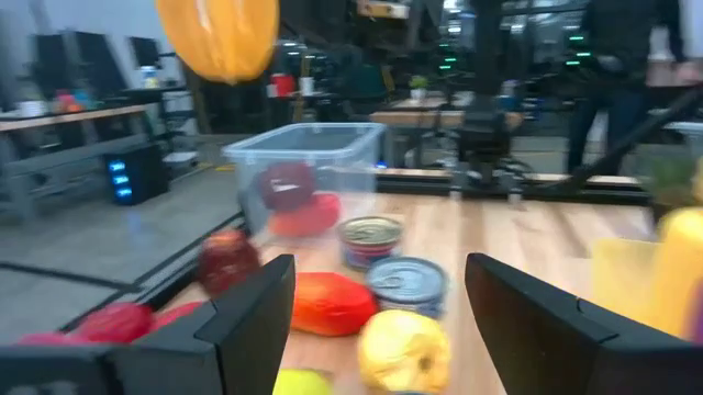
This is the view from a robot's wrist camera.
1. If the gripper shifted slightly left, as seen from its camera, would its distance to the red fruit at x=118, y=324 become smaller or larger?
Smaller
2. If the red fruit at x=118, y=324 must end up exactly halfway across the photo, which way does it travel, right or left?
Right
